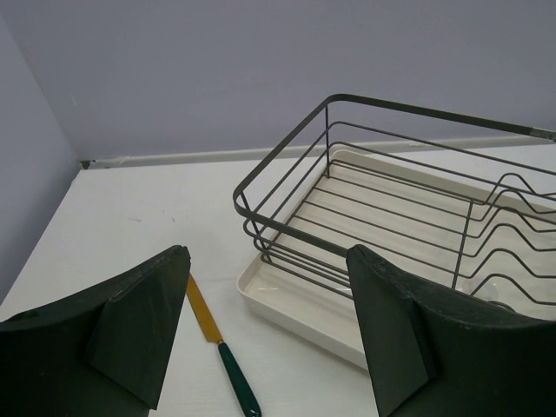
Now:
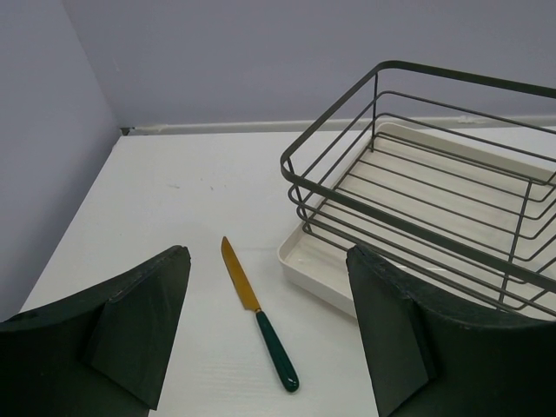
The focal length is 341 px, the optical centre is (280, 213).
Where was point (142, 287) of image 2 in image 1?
on the gripper
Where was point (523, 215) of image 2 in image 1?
[466, 235]
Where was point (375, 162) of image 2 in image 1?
[331, 189]
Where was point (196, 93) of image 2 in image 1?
[157, 125]
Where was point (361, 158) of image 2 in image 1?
[317, 186]
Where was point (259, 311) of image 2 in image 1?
[221, 343]
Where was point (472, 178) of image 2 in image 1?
[420, 201]
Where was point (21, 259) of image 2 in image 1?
out of view
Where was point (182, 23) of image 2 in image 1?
[140, 60]
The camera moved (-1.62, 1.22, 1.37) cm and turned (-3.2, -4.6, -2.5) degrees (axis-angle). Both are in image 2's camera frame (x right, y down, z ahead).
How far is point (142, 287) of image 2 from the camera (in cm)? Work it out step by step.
Same point in image 1: it moves with the camera, so can't triangulate
Depth ~ 10.1 cm
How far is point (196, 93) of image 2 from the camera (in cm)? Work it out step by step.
Same point in image 1: (157, 125)
Lens distortion: small
With the camera's turn undone = (157, 125) rotated by (3.2, 4.6, 2.5) degrees = (190, 102)
Shift in y = 102 - 93 = 9 px, too small to triangulate
Depth ~ 57.1 cm
